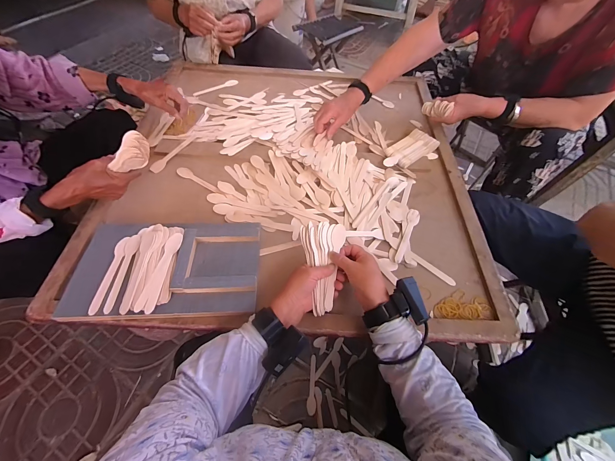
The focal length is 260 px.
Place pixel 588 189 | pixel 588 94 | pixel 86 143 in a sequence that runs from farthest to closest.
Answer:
1. pixel 588 189
2. pixel 86 143
3. pixel 588 94

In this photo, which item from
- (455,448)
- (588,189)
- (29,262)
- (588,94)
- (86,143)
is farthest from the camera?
(588,189)

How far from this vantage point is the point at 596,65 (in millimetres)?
577

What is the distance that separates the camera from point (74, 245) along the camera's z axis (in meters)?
0.518

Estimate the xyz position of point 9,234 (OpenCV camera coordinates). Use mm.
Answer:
(-544, 7, 475)

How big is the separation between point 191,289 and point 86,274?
7.85 inches

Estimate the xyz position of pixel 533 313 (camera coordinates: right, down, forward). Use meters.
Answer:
(0.745, 0.275, 0.860)

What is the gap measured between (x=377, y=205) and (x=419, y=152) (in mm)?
213

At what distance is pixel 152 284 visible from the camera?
45.3cm

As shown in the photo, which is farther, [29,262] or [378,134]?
[378,134]

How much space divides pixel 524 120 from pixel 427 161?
0.782 ft

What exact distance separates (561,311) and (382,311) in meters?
0.508

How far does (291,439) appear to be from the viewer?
30.0 centimetres

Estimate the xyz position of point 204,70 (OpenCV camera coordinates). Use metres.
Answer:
(-0.354, -0.548, 0.892)

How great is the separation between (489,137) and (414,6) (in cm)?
102.2

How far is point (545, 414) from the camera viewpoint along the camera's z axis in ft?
1.450

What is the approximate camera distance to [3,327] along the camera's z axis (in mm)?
859

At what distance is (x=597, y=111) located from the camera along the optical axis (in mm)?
598

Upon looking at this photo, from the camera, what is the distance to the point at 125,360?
804 millimetres

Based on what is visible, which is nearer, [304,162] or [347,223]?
[347,223]

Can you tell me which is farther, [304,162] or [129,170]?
[304,162]

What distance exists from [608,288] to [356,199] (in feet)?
1.618

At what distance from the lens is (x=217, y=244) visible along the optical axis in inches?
20.54
